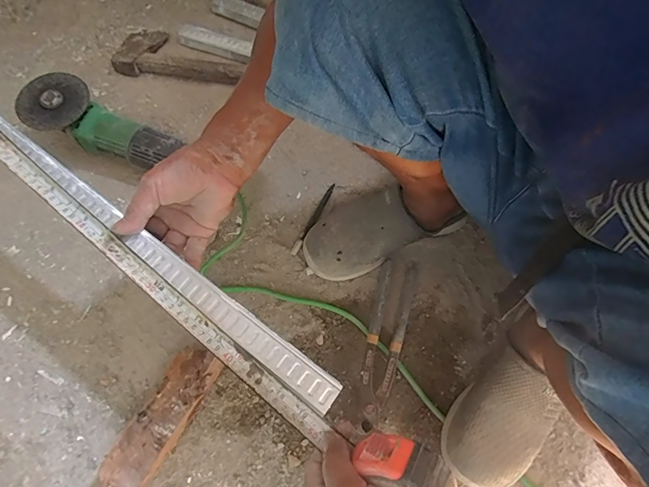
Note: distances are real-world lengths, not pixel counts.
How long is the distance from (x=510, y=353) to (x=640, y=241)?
28.3cm

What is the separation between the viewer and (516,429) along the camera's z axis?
44.6cm

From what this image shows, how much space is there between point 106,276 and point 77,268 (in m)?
0.044

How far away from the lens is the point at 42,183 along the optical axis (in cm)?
40.6

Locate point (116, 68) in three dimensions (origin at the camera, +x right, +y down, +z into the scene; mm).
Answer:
(-363, -305, 696)

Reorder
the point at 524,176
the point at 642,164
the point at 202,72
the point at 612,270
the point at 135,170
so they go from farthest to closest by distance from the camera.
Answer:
the point at 202,72 > the point at 135,170 > the point at 524,176 > the point at 612,270 > the point at 642,164

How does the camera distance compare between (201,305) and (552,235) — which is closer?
(552,235)

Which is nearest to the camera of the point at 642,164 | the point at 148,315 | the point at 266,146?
the point at 642,164

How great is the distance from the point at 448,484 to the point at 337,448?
0.086 meters

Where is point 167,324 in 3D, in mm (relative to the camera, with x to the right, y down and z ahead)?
(-202, 104, 514)

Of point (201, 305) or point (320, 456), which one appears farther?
point (201, 305)

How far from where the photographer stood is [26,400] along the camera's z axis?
1.539 ft

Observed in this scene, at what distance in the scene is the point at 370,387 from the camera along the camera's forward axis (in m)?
0.486

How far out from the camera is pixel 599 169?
23.1 centimetres

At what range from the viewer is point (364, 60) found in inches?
10.07

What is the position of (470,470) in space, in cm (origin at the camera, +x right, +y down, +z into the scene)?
(15.5, 24.1, 42.5)

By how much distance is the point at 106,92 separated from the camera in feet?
2.263

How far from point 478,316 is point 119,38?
2.606 ft

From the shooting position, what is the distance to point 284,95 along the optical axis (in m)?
0.289

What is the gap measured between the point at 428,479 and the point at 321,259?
293 mm

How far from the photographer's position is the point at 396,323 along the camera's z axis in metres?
0.527

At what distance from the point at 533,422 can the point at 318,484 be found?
0.905ft

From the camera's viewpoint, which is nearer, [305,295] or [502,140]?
[502,140]
